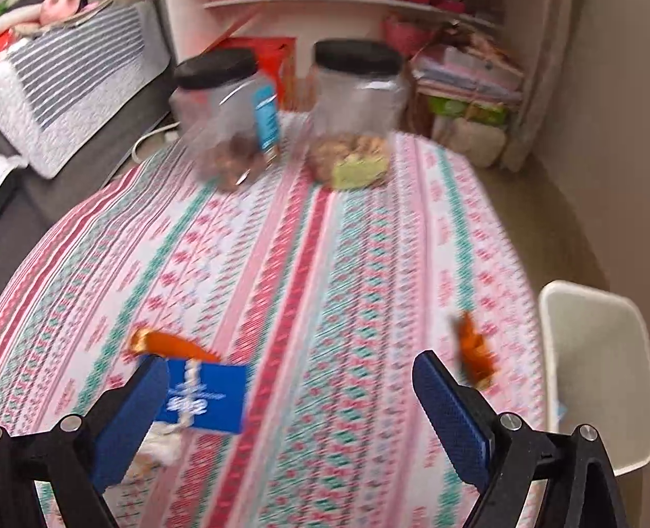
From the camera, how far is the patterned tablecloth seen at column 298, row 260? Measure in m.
roughly 0.309 metres

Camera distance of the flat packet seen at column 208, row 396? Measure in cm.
roughly 20.7 centimetres

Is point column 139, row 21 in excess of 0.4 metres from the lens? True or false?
true

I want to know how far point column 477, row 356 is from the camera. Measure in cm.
roughly 23.0 centimetres

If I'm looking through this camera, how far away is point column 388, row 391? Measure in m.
roughly 0.230 metres

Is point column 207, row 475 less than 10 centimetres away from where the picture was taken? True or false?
false

